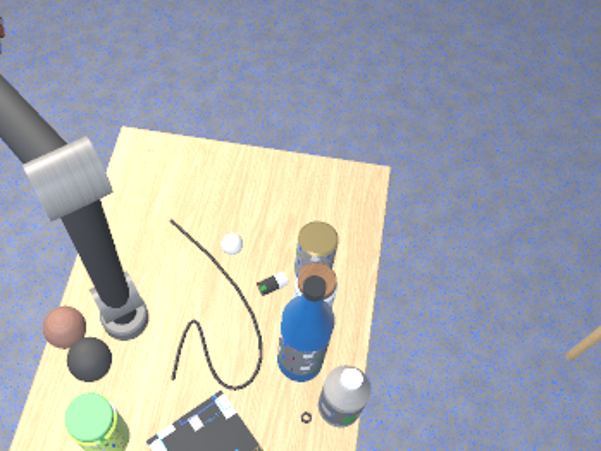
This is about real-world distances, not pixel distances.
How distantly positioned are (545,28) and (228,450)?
2230 millimetres

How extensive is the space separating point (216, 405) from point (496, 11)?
218.0cm

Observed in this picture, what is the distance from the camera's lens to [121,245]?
1.224 metres

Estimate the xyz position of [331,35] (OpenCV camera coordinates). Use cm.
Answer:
(11.3, -72.0, 263.9)

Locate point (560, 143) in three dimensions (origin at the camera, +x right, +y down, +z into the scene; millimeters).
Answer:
(870, -274, 2442)

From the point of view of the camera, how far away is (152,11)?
2.660 meters

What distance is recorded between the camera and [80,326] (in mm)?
1085

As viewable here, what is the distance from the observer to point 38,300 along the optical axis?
203.2 centimetres

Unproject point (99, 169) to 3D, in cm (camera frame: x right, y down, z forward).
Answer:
(-19.1, -5.4, 63.1)

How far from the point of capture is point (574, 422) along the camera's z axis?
6.459 feet

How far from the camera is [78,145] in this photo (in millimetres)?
634

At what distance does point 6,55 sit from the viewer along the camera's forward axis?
2.511 meters

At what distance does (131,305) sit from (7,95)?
1.489ft

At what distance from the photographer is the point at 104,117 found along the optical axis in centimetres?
239.2

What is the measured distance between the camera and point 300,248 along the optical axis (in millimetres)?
1118
